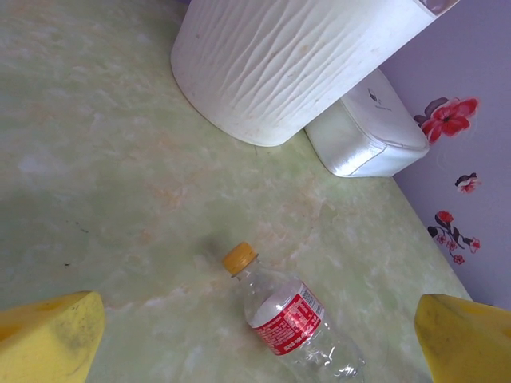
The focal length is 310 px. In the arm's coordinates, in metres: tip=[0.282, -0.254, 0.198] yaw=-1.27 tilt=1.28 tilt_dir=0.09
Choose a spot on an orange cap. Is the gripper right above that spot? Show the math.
Orange cap: at (238, 258)
Going straight down, the gripper lands at: (107, 376)
Offset right in the image: about 0.073 m
Offset up in the image: about 0.094 m
Image right, in the arm's axes = (cos(yaw), sin(yaw)) = (cos(-1.27), sin(-1.27)) = (0.296, -0.955)
Image up, in the arm's axes = (-sin(yaw), cos(yaw)) = (0.955, 0.296)
Move = offset right * image right + offset up * image up = 0.073 * (0.296, -0.955) + 0.094 * (0.955, 0.296) = (0.111, -0.042) m
New position = tip + move = (0.282, -0.254) + (0.111, -0.042) = (0.393, -0.296) m
Distance to move = sqrt(0.111^2 + (-0.042)^2) = 0.119 m
Lined up (within 0.02 m)? 0.119 >= 0.02, so no
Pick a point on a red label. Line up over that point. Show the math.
Red label: at (297, 322)
Going straight down, the gripper lands at: (107, 376)
Offset right in the image: about 0.124 m
Offset up in the image: about 0.044 m
Image right, in the arm's axes = (cos(yaw), sin(yaw)) = (cos(-1.27), sin(-1.27)) = (0.296, -0.955)
Image up, in the arm's axes = (-sin(yaw), cos(yaw)) = (0.955, 0.296)
Move = offset right * image right + offset up * image up = 0.124 * (0.296, -0.955) + 0.044 * (0.955, 0.296) = (0.079, -0.105) m
New position = tip + move = (0.282, -0.254) + (0.079, -0.105) = (0.361, -0.359) m
Distance to move = sqrt(0.079^2 + (-0.105)^2) = 0.131 m
Lined up before the move (within 0.02 m)? 0.131 >= 0.02, so no
